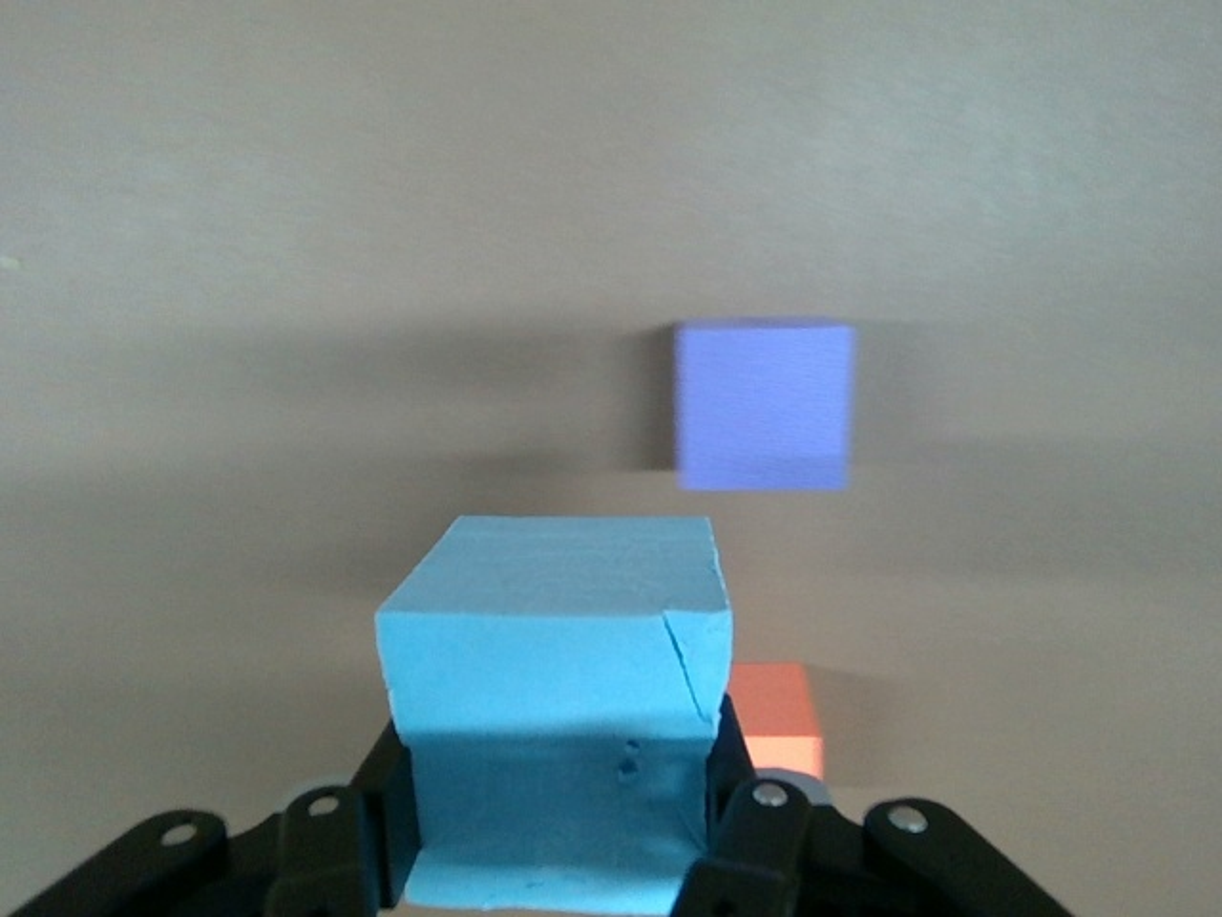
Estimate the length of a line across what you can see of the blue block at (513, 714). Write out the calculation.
Real size ≈ 5.5 cm
Opposite edges: (391, 714), (716, 716)
Size in the image = sqrt((716 - 391)^2 + (716 - 714)^2) = 325 px
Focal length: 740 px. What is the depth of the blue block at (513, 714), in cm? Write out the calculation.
Depth = focal length * real size / size in the image = 740 * 5.5 / 325 = 12.5 cm
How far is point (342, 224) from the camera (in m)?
0.32
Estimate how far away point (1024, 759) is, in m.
0.36
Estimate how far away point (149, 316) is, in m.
0.34
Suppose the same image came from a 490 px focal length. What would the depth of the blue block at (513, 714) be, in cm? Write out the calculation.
Depth = focal length * real size / size in the image = 490 * 5.5 / 325 = 8.3 cm
